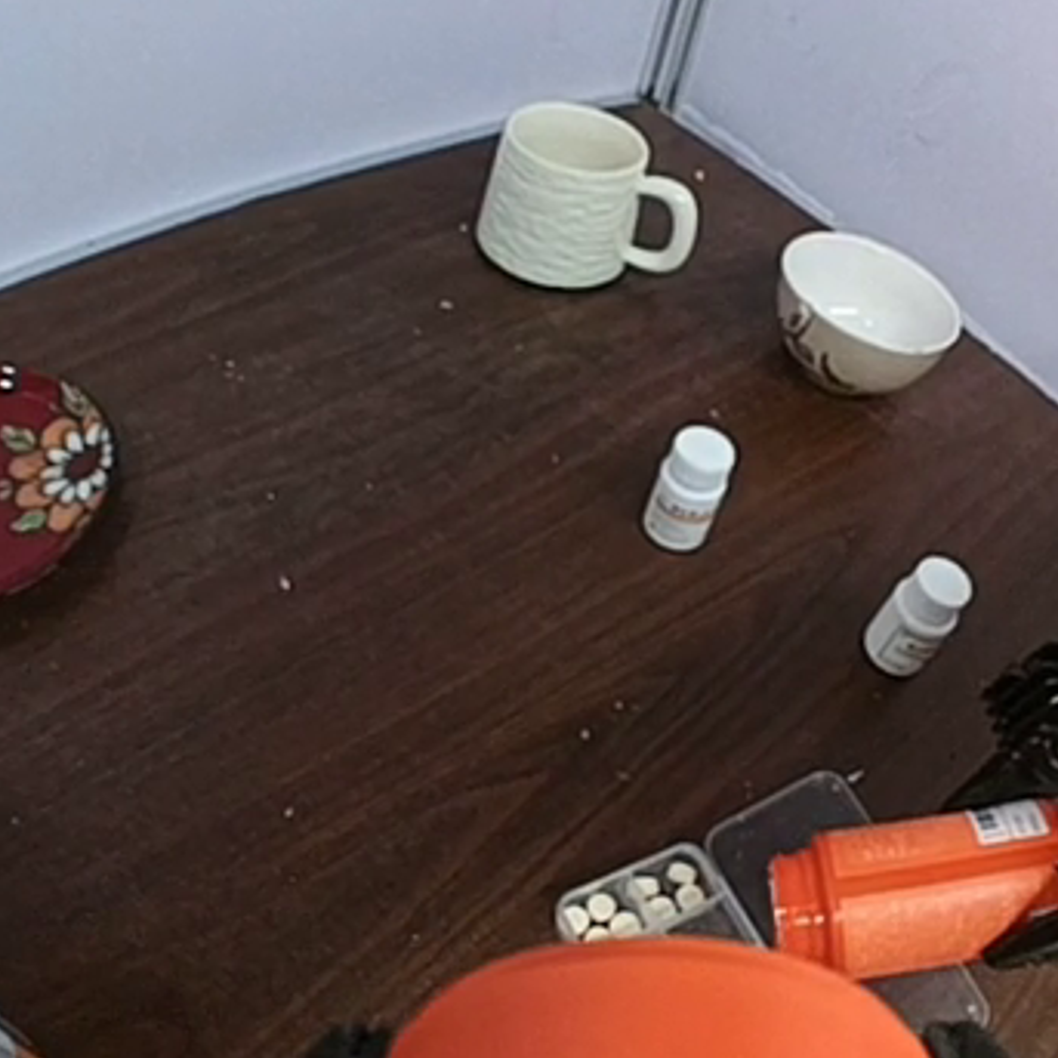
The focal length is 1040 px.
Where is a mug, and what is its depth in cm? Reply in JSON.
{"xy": [569, 174], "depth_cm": 57.6}
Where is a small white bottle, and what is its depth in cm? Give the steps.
Position in the image: (926, 606)
Edge pixels: (880, 664), (958, 564)
Span in pixels = √((958 − 880)² + (664 − 564)²) = 127 px
True span ≈ 6.2 cm
Distance from the camera = focal length × true span ÷ span in pixels = 1040 × 6.2 ÷ 127 = 50.8 cm
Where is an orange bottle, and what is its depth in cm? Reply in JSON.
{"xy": [917, 892], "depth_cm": 31.2}
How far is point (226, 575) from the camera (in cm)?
44.9
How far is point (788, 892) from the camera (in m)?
0.322
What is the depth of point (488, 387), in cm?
56.7
